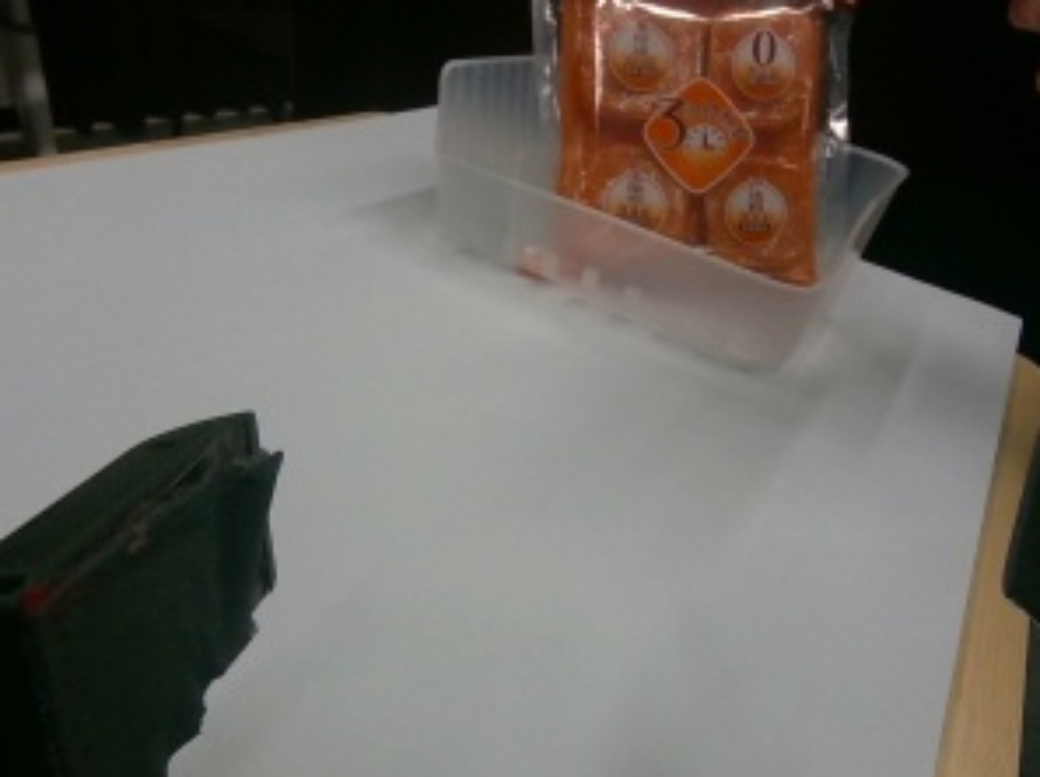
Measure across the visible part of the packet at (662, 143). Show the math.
Real size ≈ 15.0 cm
Opposite edges: (562, 143), (845, 143)
Size in the image = 845 - 562 = 283 px
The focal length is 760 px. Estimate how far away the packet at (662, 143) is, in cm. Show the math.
Depth = focal length · real size / size in the image = 760 · 15.0 / 283 = 40.3 cm
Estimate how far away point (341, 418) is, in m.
0.29
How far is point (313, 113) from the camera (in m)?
1.56
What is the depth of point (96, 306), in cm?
31.7
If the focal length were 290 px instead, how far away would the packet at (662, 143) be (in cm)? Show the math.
Depth = focal length · real size / size in the image = 290 · 15.0 / 283 = 15.4 cm
